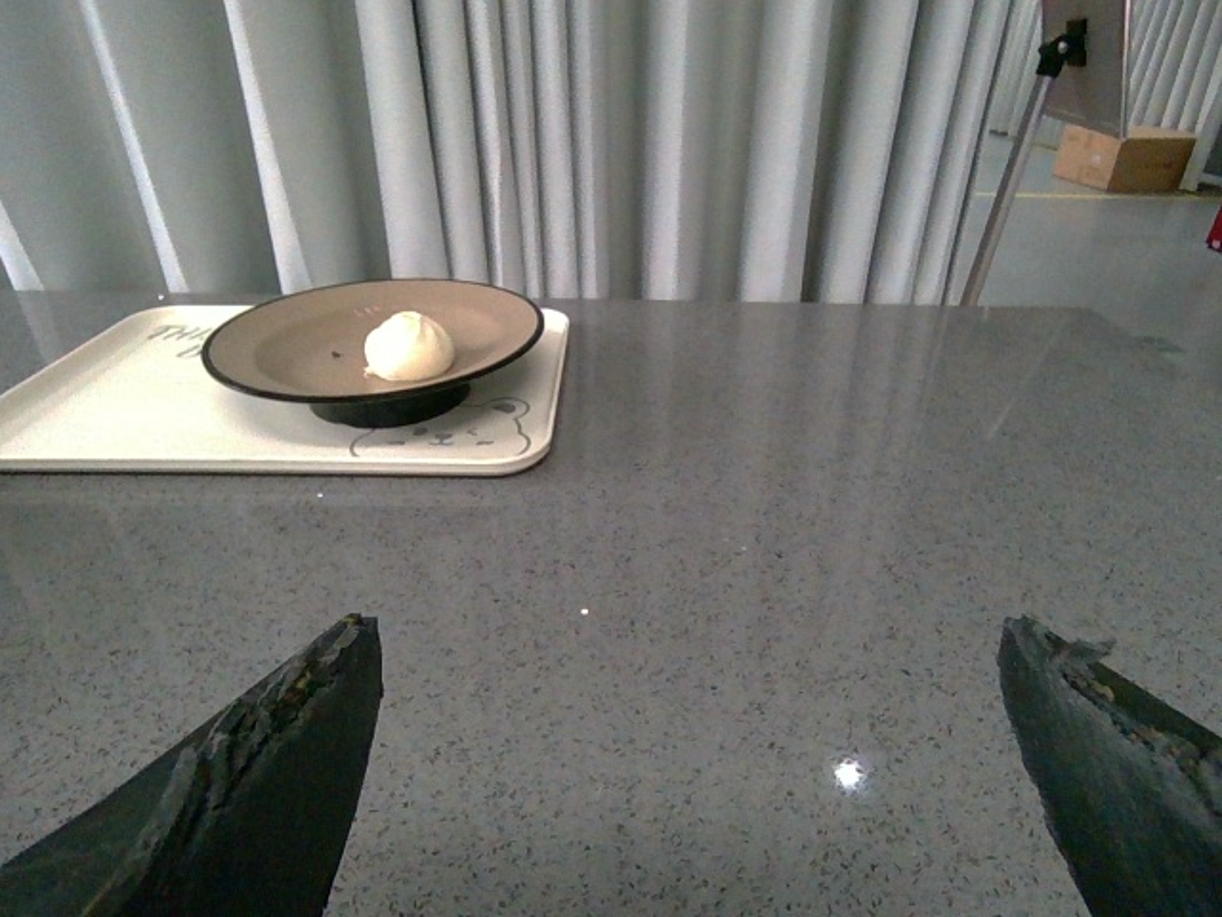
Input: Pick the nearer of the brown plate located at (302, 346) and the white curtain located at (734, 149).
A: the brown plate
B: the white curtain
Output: A
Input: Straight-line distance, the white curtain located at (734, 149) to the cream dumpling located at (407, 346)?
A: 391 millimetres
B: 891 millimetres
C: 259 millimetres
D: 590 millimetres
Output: A
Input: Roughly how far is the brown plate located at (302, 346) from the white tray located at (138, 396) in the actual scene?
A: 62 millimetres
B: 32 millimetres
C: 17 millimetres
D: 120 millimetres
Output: D
